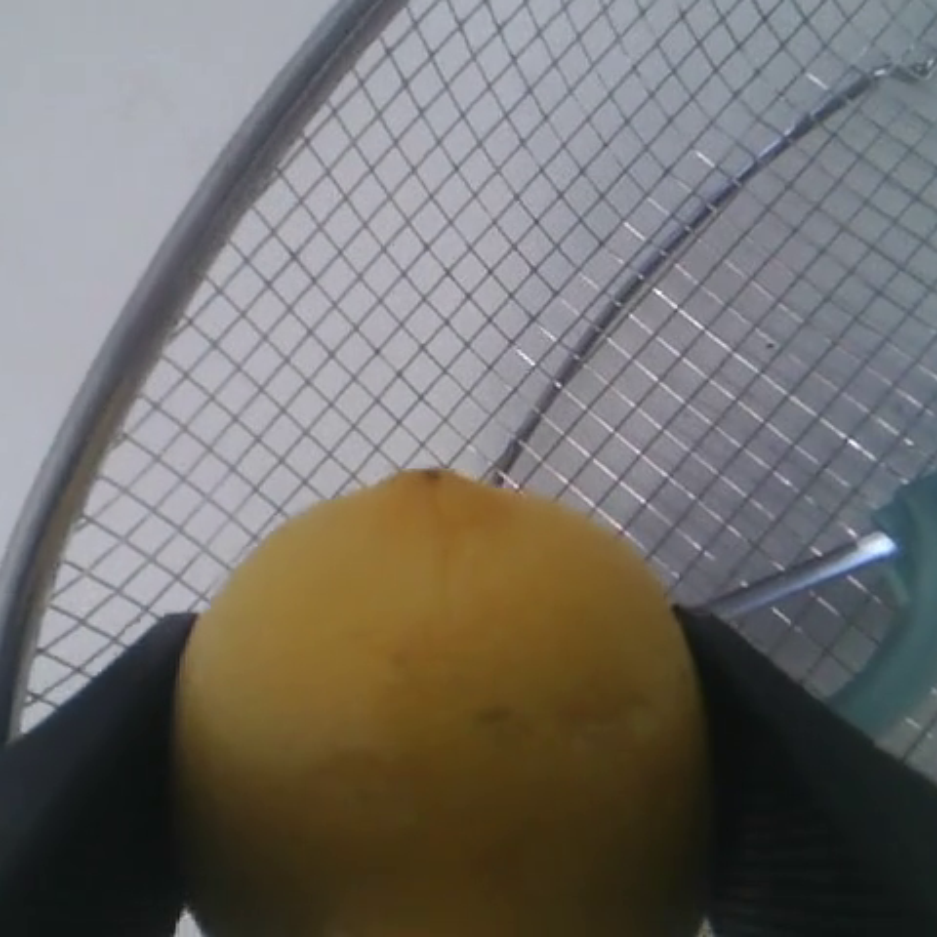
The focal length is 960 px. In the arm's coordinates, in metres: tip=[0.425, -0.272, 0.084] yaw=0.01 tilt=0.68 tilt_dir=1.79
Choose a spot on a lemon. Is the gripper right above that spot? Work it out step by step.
Lemon: pixel (442, 721)
Where the gripper would land: (440, 681)
Offset right in the picture: about 0.006 m
Offset up in the picture: about -0.005 m
Picture right, in the arm's axes = (cos(yaw), sin(yaw)) = (cos(0.01), sin(0.01)) = (1.000, 0.010)
Picture up, in the arm's axes = (-sin(yaw), cos(yaw)) = (-0.010, 1.000)
Move = offset right * picture right + offset up * picture up = 0.006 * (1.000, 0.010) + (-0.005) * (-0.010, 1.000) = (0.006, -0.005) m
Goal = tip + move = (0.425, -0.272) + (0.006, -0.005) = (0.431, -0.277) m
Distance to move = sqrt(0.006^2 + (-0.005)^2) = 0.008 m
Lined up (within 0.02 m)? 0.008 < 0.02, so yes
